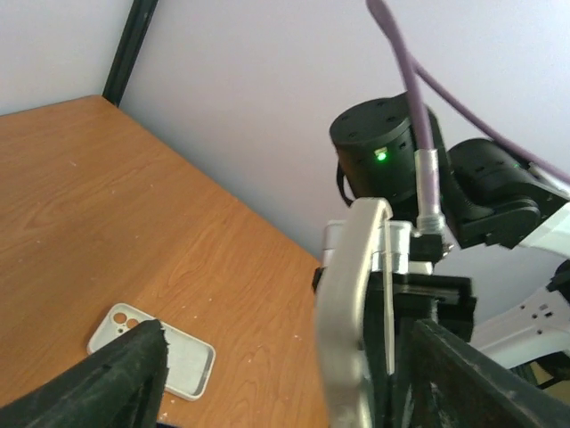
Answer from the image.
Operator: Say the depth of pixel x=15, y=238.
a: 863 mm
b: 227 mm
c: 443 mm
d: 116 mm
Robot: c: 443 mm
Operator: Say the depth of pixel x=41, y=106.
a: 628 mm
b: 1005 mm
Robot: a: 628 mm
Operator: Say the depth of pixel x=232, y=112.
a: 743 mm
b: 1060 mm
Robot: a: 743 mm
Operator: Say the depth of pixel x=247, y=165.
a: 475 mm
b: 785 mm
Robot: b: 785 mm
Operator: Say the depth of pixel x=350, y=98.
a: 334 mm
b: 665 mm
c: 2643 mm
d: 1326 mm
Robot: b: 665 mm
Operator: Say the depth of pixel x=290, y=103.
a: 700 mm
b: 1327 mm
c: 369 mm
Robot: a: 700 mm
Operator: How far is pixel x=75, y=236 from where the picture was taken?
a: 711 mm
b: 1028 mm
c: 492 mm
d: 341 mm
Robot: c: 492 mm
